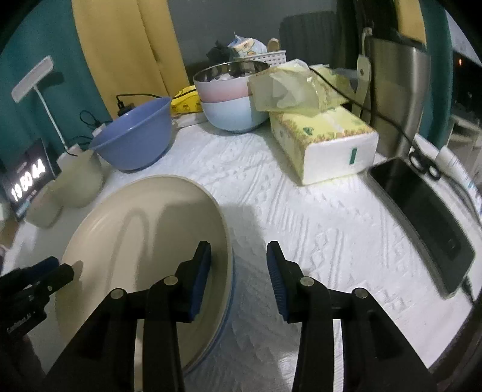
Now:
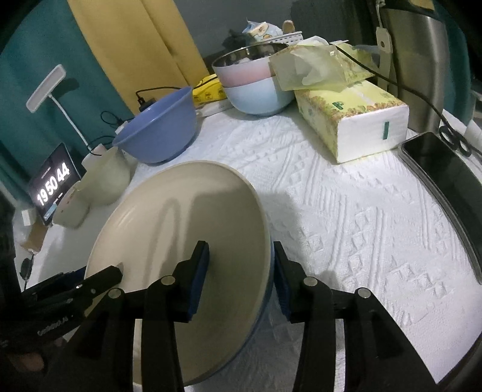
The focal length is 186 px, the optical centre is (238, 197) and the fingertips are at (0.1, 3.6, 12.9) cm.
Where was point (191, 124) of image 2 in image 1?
[166, 135]
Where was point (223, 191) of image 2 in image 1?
[192, 206]
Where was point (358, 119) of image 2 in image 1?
[325, 145]
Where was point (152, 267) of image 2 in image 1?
[113, 275]
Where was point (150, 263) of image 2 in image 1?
[112, 271]
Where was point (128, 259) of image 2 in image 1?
[98, 265]
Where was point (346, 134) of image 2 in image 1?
[313, 158]
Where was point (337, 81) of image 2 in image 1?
[311, 107]
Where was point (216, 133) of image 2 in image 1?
[190, 146]
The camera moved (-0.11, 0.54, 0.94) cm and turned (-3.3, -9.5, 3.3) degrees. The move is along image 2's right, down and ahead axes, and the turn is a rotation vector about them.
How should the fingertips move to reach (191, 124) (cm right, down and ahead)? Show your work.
Same point in image 1: (166, 135)
Lens distortion: small
Without the rotation = (166, 135) rotated by (3.3, 9.5, -3.3) degrees = (195, 130)
Disparity in y = 130 − 124 = 6 px, too small to triangulate
Depth by eye ≈ 26.7 cm
Right of the camera ≈ -7.4 cm
Down from the camera ≈ -11.2 cm
Offset = (right, down, depth) − fingertips = (-7.4, -11.2, 26.7) − (0.1, 3.6, 12.9) = (-7.5, -14.8, 13.8) cm
Is that point where the fingertips would close? no
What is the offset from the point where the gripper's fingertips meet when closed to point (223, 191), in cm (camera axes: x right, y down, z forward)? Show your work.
Same point in image 1: (192, 206)
Lens distortion: small
Without the rotation = (192, 206) rotated by (3.3, 9.5, -3.3) degrees = (224, 197)
Disparity in y = 197 − 191 = 6 px, too small to triangulate
Depth by eye ≈ 15.0 cm
Right of the camera = (x − centre x) × depth ÷ focal length = (223 − 238) × 15.0 ÷ 186 = -1.2 cm
Down from the camera = (y − centre y) × depth ÷ focal length = (191 − 197) × 15.0 ÷ 186 = -0.5 cm
Offset = (right, down, depth) − fingertips = (-1.2, -0.5, 15.0) − (0.1, 3.6, 12.9) = (-1.3, -4.1, 2.1) cm
Is that point where the fingertips would close? no
